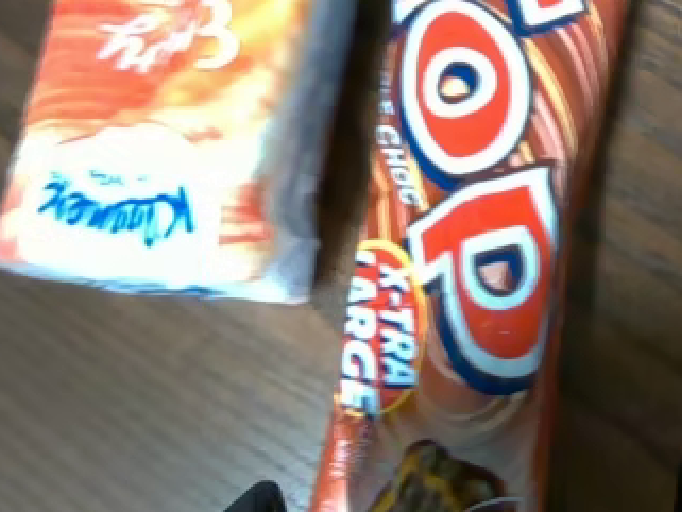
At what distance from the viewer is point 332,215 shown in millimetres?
141

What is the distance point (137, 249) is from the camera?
114 mm

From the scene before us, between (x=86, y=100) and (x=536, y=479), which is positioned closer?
(x=536, y=479)

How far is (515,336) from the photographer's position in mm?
102

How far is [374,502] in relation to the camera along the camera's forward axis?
11.0cm

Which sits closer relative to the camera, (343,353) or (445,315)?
(445,315)

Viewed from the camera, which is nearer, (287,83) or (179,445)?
(287,83)

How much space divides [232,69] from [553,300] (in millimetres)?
63

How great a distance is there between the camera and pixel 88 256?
118mm

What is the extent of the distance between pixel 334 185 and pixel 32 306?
0.226 ft

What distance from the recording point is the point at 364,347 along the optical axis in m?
0.121

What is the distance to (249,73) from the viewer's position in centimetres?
11.5

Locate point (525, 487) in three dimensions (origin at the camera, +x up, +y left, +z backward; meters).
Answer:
(-0.036, -0.028, -0.102)

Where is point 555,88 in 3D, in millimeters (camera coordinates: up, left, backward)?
(28, -35, -110)

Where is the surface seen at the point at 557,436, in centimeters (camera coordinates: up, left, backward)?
(-3.3, -4.0, -12.0)

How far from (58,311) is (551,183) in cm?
10.6

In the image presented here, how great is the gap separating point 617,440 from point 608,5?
0.077m

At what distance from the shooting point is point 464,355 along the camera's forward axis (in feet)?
0.345

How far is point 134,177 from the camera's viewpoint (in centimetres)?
11.6

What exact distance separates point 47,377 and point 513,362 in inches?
3.93

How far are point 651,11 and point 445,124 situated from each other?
0.172 ft
